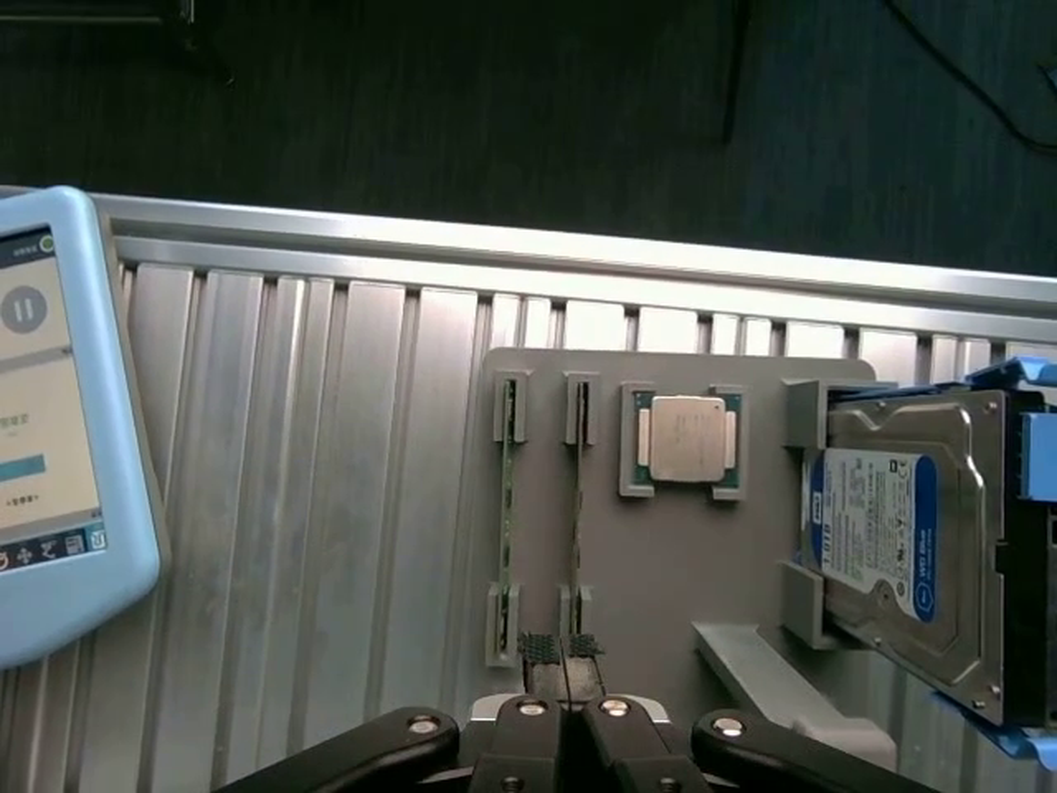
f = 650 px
Q: If a robot told to pick up whichever of the silver processor chip at [687, 425] or the light-blue tablet is on the left grabbed the wrong one, which did it grab?
A: the silver processor chip
Q: Is a rightward move in the image the correct choice for getting from the light-blue tablet to the silver processor chip at [687, 425]?
A: yes
